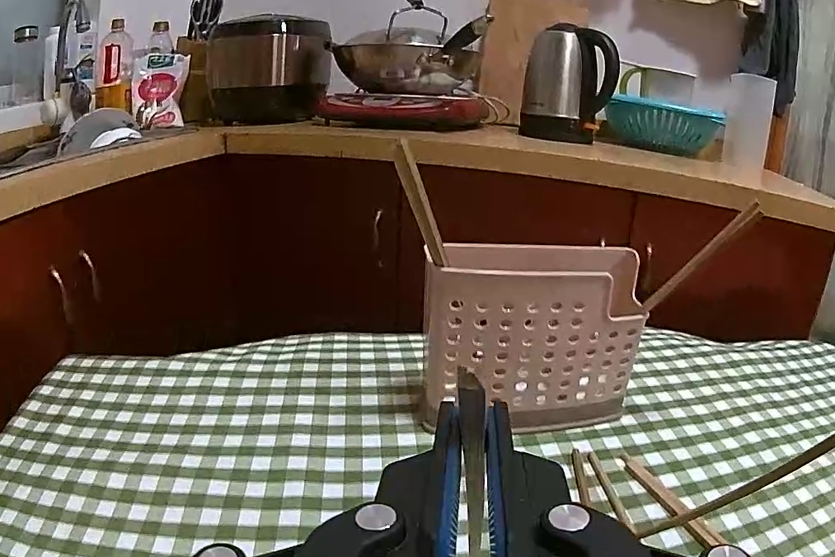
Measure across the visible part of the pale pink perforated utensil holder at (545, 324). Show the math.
True span ≈ 15.5 cm
Edges: (531, 428), (537, 245)
Span in the image = √((537 − 531)² + (428 − 245)²) = 183 px
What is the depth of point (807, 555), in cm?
28.1
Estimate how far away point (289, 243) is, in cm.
87.5
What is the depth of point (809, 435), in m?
0.42
